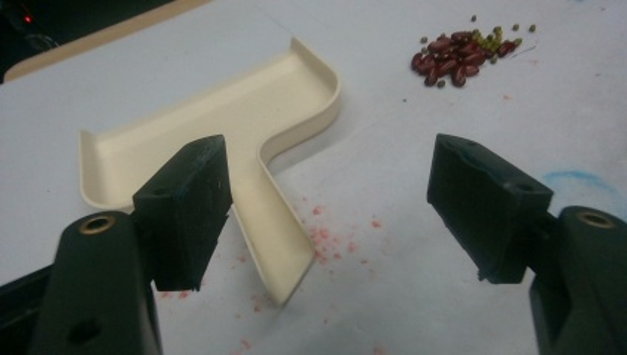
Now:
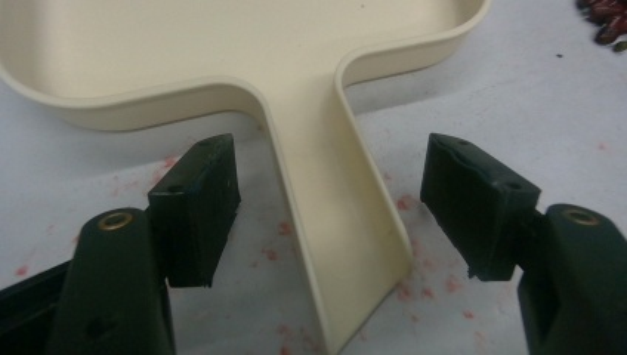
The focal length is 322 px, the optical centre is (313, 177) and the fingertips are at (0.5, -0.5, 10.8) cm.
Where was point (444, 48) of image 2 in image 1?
[326, 116]
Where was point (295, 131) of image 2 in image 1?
[246, 190]
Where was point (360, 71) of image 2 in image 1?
[275, 146]
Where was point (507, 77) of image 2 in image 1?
[373, 122]
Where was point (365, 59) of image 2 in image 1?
[276, 138]
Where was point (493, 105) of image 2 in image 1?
[366, 141]
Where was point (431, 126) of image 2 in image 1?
[329, 164]
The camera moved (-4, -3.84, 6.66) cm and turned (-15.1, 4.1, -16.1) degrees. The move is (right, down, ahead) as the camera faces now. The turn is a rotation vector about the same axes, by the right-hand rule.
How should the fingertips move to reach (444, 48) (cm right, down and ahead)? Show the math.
Same point in image 1: (326, 116)
Lens distortion: small
Without the rotation = (326, 116) rotated by (15.1, -4.1, 16.1) degrees = (334, 26)
Parallax in x = 334 − 444 = -110 px
Pixels from centre = 334 − 313 = 21 px
Depth = (focal length × move right − pixels from centre × move ahead) ÷ parallax = (322 × (-4) − 21 × 6.66) ÷ (-110) = (-1288 − 139.86) ÷ (-110) = -1427.86 ÷ (-110) = 13.0 cm
Right of the camera = (x − centre x) × depth ÷ focal length = (444 − 313) × 13.0 ÷ 322 = 5.3 cm
Down from the camera = (y − centre y) × depth ÷ focal length = (48 − 177) × 13.0 ÷ 322 = -5.2 cm
Offset = (right, down, depth) − fingertips = (5.3, -5.2, 13.0) − (0.5, -0.5, 10.8) = (4.8, -4.7, 2.2) cm
Would closing now pinch that exact spot? no
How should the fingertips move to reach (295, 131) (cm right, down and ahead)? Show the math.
Same point in image 1: (246, 190)
Lens distortion: small
Without the rotation = (246, 190) rotated by (15.1, -4.1, 16.1) degrees = (230, 81)
Parallax in x = 230 − 295 = -65 px
Pixels from centre = 230 − 313 = -83 px
Depth = (focal length × move right − pixels from centre × move ahead) ÷ parallax = (322 × (-4) − (-83) × 6.66) ÷ (-65) = (-1288 − (-552.78)) ÷ (-65) = -735.22 ÷ (-65) = 11.3 cm
Right of the camera = (x − centre x) × depth ÷ focal length = (295 − 313) × 11.3 ÷ 322 = -0.6 cm
Down from the camera = (y − centre y) × depth ÷ focal length = (131 − 177) × 11.3 ÷ 322 = -1.6 cm
Offset = (right, down, depth) − fingertips = (-0.6, -1.6, 11.3) − (0.5, -0.5, 10.8) = (-1.1, -1.1, 0.5) cm
Would closing now pinch that exact spot? maybe
